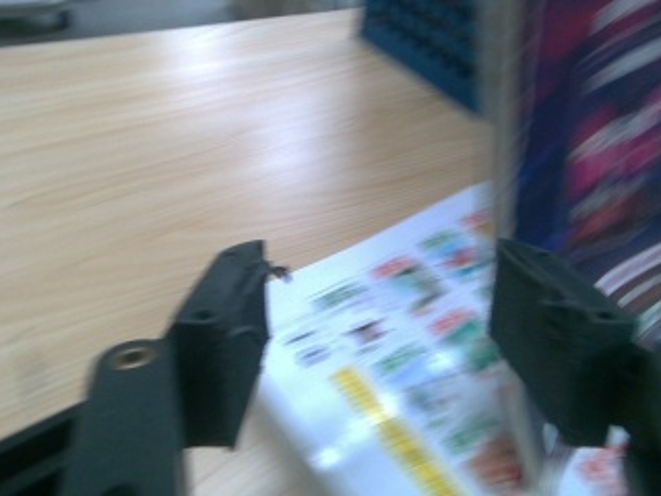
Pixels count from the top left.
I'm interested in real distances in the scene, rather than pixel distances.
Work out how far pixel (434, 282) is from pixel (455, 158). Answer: 14.2 cm
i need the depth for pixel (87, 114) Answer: 29.2 cm
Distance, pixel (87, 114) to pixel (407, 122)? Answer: 22.3 cm
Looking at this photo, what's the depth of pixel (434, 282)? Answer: 20.8 cm
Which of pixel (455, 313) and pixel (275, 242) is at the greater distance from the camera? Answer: Pixel (275, 242)
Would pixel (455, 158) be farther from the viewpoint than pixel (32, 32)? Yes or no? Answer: No
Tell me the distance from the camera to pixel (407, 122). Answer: 34.2 cm
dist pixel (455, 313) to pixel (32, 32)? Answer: 182.4 cm
